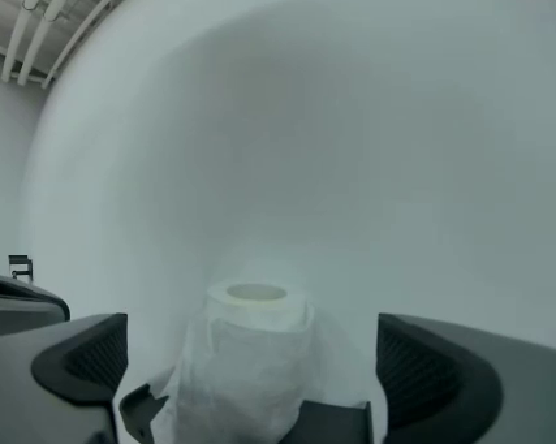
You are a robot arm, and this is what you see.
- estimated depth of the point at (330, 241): 15 cm.
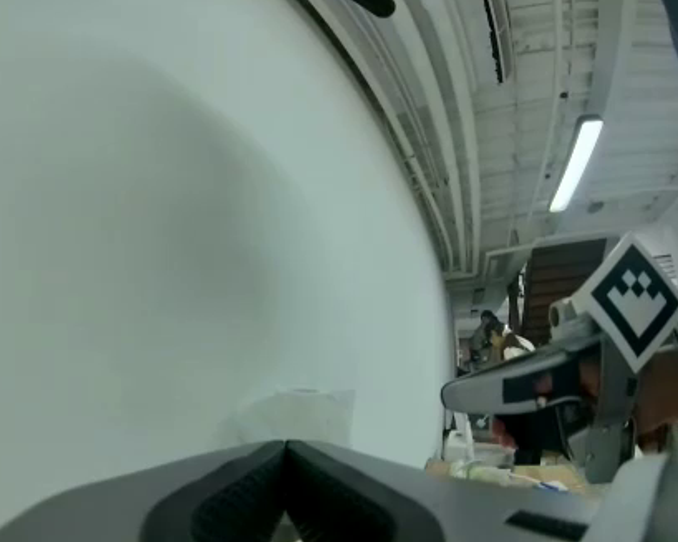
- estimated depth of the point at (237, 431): 19 cm.
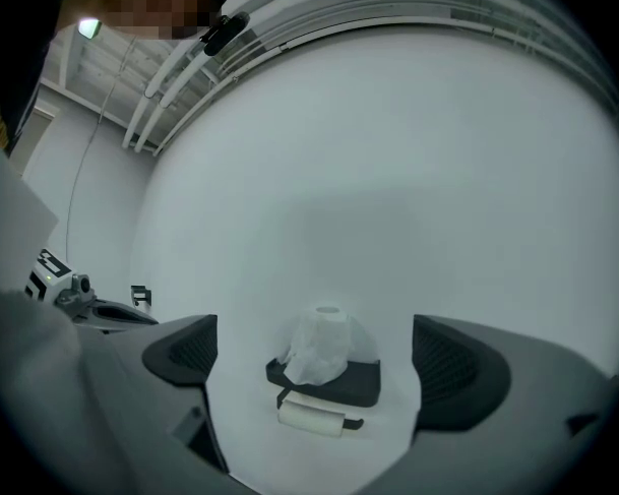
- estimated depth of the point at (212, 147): 57 cm.
